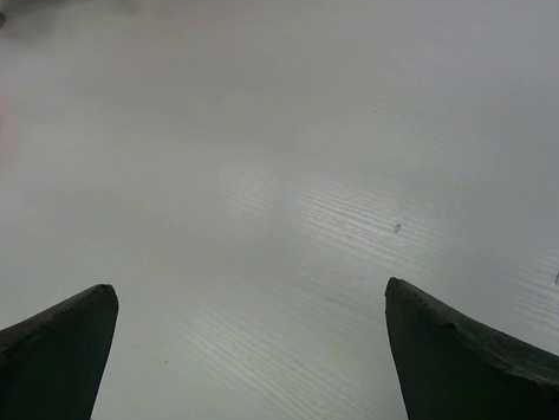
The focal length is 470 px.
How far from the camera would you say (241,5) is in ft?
1.317

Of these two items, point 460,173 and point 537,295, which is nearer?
point 537,295

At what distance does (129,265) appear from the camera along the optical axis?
0.394 meters

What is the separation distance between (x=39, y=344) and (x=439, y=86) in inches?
11.06

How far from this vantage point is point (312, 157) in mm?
336

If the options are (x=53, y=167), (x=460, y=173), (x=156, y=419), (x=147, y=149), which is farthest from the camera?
(x=53, y=167)

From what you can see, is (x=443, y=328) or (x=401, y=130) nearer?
(x=443, y=328)

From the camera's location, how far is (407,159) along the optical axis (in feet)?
0.998

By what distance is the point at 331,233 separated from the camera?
316 millimetres

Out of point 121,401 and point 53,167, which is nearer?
point 121,401

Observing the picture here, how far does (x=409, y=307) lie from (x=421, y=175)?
7.41 inches

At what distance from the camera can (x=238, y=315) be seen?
0.334 meters

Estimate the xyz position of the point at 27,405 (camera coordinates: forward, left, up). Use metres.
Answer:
(0.090, 0.051, -0.039)

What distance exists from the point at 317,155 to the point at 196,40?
0.559 ft

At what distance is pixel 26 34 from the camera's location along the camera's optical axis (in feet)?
1.816

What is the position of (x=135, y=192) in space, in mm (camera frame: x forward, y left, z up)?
(410, 127, 15)

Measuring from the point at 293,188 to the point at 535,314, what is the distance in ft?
0.557

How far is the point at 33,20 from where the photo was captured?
21.73 inches

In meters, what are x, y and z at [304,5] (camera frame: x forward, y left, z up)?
(0.371, -0.019, 0.159)

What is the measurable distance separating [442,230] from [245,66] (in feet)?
0.677

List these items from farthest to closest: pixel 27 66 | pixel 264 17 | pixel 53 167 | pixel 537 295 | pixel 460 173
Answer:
pixel 27 66 → pixel 53 167 → pixel 264 17 → pixel 460 173 → pixel 537 295

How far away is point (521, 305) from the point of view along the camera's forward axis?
0.836 ft

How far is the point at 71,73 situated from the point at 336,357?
0.403m
